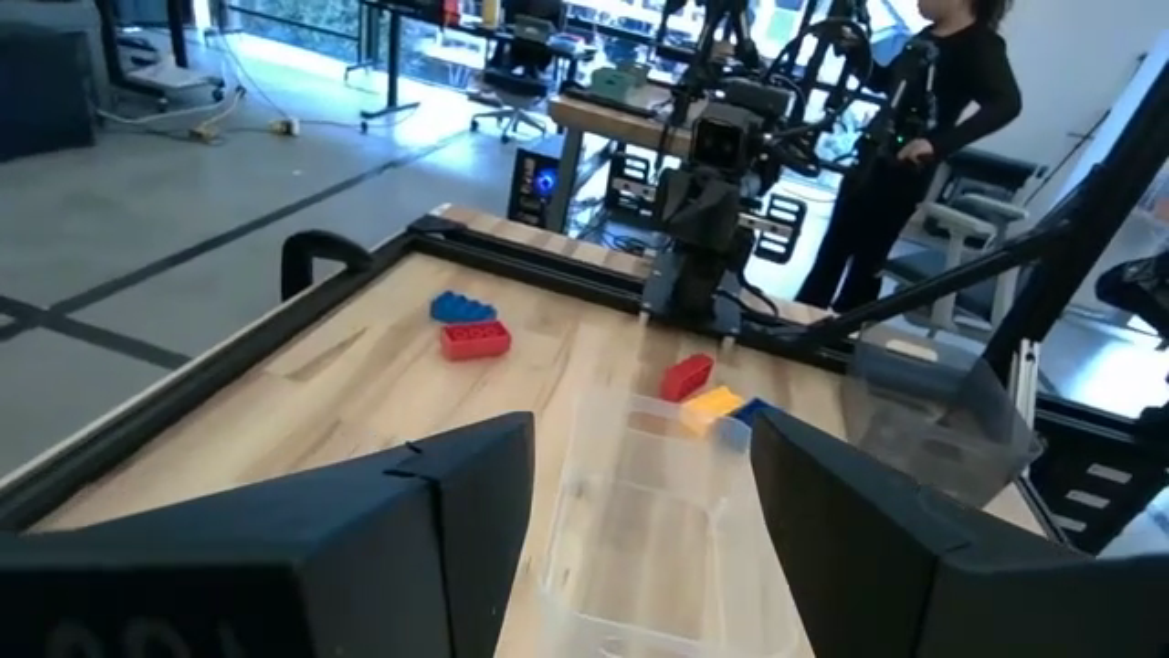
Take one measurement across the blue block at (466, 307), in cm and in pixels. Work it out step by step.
Real span ≈ 6.6 cm
Endpoints: (431, 307), (494, 307)
Apparent span = 494 - 431 = 63 px
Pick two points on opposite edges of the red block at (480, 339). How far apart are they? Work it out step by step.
Real span ≈ 6.8 cm
Endpoints: (440, 344), (509, 336)
Apparent span = sqrt((509 - 440)^2 + (344 - 336)^2) = 69 px
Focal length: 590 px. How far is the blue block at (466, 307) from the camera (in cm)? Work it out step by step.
Distance from the camera = focal length * real span / apparent span = 590 * 6.6 / 63 = 61.8 cm
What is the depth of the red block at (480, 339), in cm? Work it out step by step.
Distance from the camera = focal length * real span / apparent span = 590 * 6.8 / 69 = 58.1 cm
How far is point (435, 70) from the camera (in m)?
4.467
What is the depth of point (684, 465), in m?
0.524
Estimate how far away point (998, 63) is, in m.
1.770
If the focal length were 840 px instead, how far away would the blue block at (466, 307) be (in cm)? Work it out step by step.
Distance from the camera = focal length * real span / apparent span = 840 * 6.6 / 63 = 88.0 cm
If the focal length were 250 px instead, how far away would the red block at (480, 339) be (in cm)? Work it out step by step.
Distance from the camera = focal length * real span / apparent span = 250 * 6.8 / 69 = 24.6 cm
